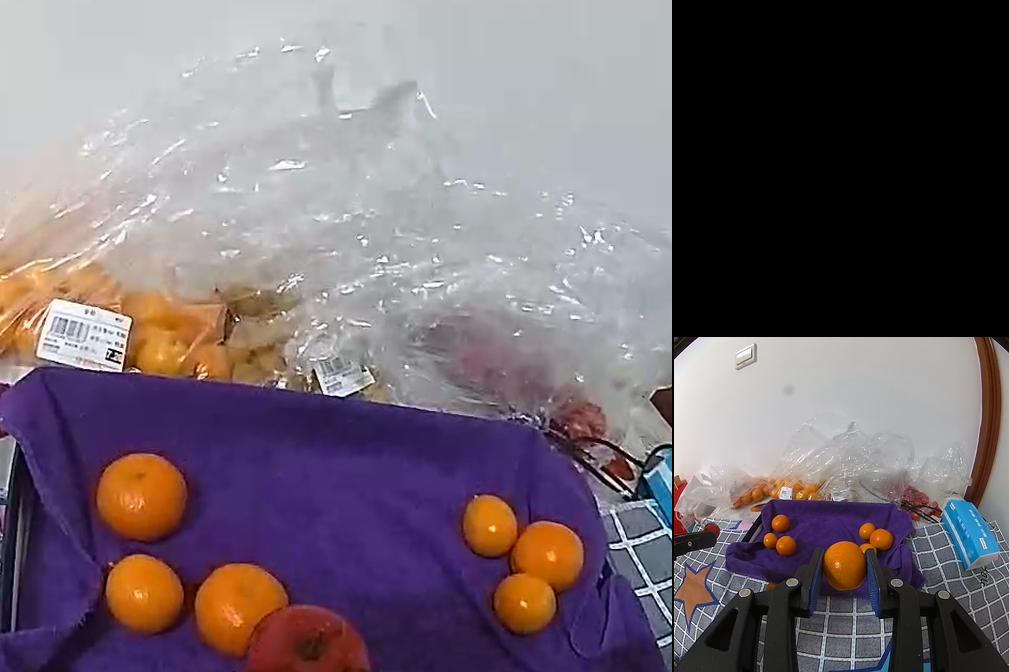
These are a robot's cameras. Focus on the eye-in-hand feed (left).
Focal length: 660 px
From the viewpoint of this photo, the spot at pixel (120,66) is 382 millimetres away.
From the viewpoint of this photo, the purple towel near (315,465) is 371 millimetres away.
From the viewpoint of this photo, the red apple near (308,662) is 105 millimetres away.
